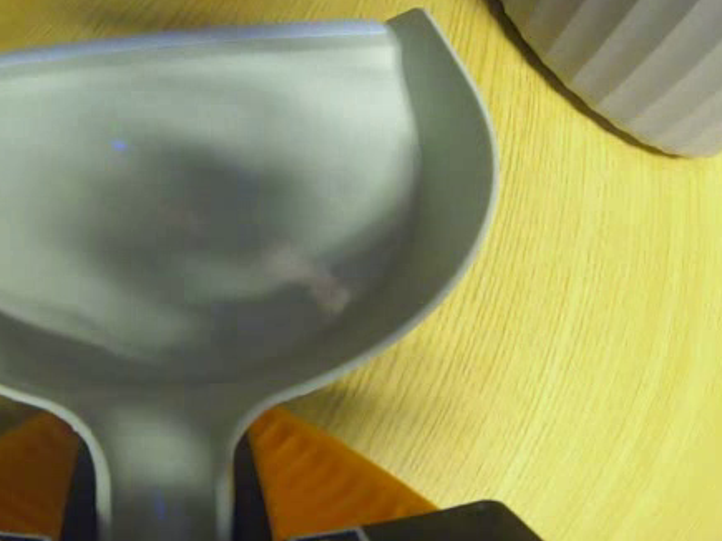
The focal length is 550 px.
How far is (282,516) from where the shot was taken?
9.4 centimetres

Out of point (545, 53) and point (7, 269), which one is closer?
point (7, 269)

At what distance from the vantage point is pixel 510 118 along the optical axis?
21.1 cm

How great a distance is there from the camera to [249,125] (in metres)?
0.167

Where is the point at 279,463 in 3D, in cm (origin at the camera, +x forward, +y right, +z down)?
(11.4, -1.4, 5.0)

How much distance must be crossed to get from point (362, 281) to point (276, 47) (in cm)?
9.4

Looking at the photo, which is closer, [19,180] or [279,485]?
[279,485]

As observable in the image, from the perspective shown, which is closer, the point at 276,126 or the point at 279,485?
the point at 279,485

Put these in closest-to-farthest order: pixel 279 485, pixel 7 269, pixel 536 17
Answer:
pixel 279 485
pixel 7 269
pixel 536 17

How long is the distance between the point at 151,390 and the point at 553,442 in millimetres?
144

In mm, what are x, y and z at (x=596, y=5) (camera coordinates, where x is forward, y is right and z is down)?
(172, 105, -104)

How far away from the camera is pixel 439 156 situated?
0.167m

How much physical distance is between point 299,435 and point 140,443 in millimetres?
39

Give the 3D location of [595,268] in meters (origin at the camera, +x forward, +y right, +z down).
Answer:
(0.202, 0.097, 0.004)

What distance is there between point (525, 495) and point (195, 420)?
5.13 inches

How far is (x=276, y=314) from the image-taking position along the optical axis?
0.161m

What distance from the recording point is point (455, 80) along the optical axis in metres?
0.158

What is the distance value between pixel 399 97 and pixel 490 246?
2.70 inches

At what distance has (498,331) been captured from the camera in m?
0.185

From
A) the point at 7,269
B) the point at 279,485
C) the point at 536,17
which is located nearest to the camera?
the point at 279,485

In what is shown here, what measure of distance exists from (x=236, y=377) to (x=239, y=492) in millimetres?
49

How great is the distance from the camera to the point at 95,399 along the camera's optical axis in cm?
11.7

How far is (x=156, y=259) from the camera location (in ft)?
0.510
